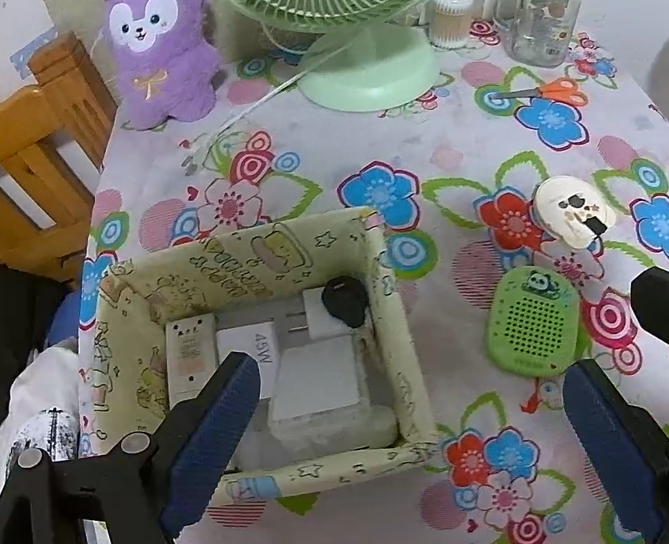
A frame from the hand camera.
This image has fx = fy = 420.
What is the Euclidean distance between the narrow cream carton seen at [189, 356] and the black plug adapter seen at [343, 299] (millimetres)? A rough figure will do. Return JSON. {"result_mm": 127}
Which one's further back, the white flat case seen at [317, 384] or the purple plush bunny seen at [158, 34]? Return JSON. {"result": "purple plush bunny"}
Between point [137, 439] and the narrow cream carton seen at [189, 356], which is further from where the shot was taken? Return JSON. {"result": "narrow cream carton seen at [189, 356]"}
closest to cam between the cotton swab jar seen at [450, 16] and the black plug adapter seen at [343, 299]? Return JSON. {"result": "black plug adapter"}
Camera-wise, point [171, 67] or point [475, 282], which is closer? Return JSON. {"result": "point [475, 282]"}
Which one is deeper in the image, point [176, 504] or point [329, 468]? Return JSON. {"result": "point [329, 468]"}
